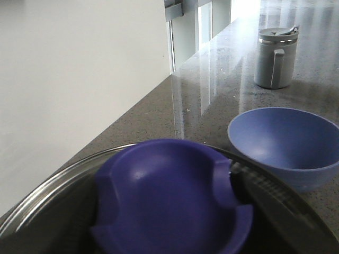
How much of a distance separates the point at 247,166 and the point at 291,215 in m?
0.12

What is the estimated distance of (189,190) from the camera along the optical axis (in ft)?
0.34

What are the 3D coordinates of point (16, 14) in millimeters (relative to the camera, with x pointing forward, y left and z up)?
(325, 189, 126)

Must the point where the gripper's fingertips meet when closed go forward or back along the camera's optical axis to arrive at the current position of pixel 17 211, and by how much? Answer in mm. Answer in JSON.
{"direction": "forward", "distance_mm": 97}

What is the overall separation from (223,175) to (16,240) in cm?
7.0

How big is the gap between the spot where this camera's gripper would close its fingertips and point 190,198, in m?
0.02

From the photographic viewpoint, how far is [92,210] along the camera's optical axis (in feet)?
0.35

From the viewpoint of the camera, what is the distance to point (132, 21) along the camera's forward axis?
1.795 ft

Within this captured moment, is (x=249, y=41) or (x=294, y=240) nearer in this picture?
(x=294, y=240)

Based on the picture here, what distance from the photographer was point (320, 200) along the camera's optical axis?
335 millimetres

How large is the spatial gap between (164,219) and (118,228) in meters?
0.02

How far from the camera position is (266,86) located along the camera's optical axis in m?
0.62

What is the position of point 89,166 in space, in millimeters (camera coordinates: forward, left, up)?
(236, 73, -45)

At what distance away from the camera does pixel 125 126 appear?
0.52 meters

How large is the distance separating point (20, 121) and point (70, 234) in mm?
313

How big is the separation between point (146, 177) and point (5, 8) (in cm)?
31.6

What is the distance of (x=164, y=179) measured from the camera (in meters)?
0.11

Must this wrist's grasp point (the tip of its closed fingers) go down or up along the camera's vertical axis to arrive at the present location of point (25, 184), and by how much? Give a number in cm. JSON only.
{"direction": "down", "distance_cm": 6.5}

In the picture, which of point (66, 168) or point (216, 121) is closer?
point (66, 168)

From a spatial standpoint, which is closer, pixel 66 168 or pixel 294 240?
pixel 294 240

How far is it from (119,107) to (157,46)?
204mm

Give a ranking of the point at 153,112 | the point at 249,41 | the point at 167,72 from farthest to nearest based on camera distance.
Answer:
1. the point at 249,41
2. the point at 167,72
3. the point at 153,112

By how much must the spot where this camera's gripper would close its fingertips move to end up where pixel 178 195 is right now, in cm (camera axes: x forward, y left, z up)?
(-1.3, -0.4, 0.2)

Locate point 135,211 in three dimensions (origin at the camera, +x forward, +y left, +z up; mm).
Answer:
(97, 13, -35)

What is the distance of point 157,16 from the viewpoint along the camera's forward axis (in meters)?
0.64

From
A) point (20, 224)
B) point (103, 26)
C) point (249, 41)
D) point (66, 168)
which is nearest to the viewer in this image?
point (20, 224)

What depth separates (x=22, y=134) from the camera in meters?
0.36
